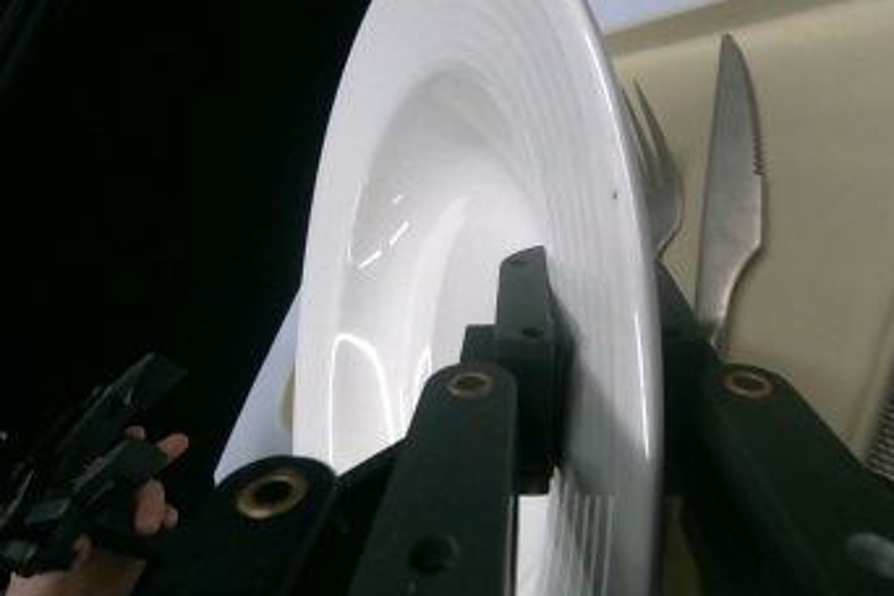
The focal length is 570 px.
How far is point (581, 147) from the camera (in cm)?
8.5
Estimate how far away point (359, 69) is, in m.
0.20
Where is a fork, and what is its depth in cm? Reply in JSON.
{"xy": [654, 155], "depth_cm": 21.9}
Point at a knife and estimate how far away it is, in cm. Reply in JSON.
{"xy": [730, 236], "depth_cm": 18.1}
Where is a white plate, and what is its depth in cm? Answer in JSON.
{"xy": [477, 158], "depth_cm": 17.5}
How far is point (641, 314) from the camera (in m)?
0.07
